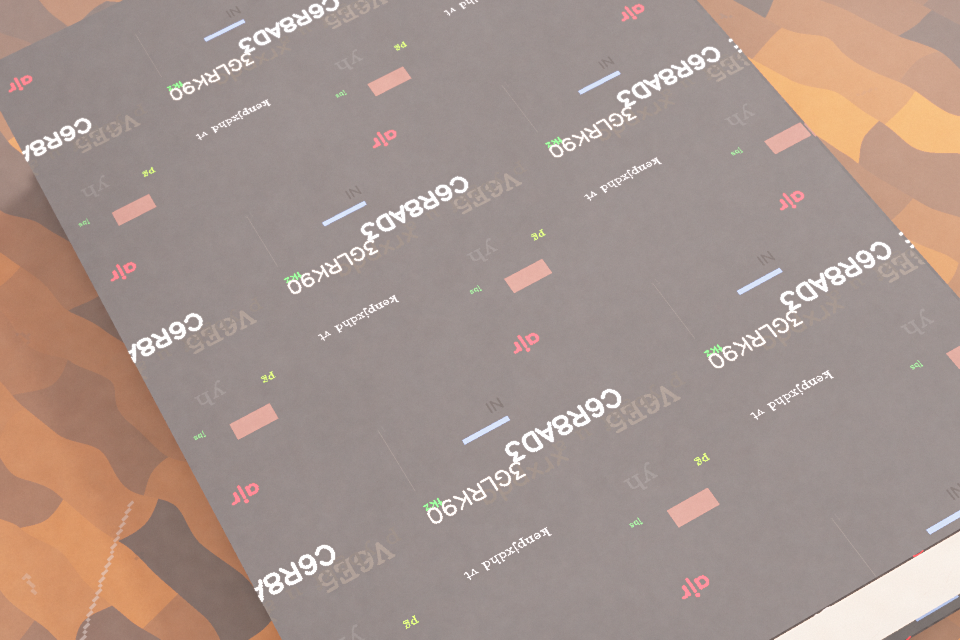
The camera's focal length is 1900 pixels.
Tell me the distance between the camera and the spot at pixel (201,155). Maybe 13.6 inches.
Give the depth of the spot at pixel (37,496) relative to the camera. Depth: 13.8 inches.
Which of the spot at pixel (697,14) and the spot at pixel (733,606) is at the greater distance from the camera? It would be the spot at pixel (697,14).
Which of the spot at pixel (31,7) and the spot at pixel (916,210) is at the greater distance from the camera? The spot at pixel (31,7) lies farther out.
